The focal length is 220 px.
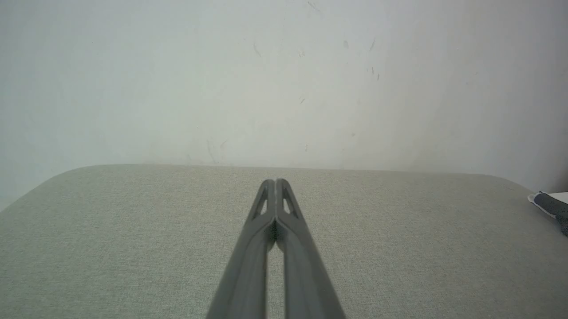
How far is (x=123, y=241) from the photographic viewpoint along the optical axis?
258 millimetres

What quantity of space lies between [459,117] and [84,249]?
86.5 cm

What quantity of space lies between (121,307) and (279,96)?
468mm

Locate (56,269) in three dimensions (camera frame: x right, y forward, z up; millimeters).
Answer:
(-241, 219, -124)

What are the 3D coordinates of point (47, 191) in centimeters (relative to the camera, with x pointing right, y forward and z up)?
(-39.7, 35.1, -6.4)

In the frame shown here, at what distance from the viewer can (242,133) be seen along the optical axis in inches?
22.49

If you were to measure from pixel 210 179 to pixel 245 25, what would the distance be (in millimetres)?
331

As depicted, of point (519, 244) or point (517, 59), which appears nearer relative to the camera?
point (519, 244)

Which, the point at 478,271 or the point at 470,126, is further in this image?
the point at 470,126

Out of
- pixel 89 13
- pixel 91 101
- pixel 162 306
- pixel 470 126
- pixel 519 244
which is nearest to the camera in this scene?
pixel 162 306

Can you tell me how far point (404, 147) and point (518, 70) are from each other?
1.239 ft

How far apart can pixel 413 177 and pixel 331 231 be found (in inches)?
10.52

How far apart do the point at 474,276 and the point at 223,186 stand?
361mm

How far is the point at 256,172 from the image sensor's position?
0.430 m

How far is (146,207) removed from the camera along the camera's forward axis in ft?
1.036

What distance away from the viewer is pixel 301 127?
0.581 meters

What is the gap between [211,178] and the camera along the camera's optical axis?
401 mm

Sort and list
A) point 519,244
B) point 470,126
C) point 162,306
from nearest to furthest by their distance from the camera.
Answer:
point 162,306
point 519,244
point 470,126

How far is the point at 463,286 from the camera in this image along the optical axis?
22.8 cm

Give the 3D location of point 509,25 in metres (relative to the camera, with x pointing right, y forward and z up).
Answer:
(0.580, 0.516, 0.328)

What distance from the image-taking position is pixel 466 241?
285mm

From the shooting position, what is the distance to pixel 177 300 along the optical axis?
201mm

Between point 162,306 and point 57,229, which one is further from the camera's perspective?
point 57,229
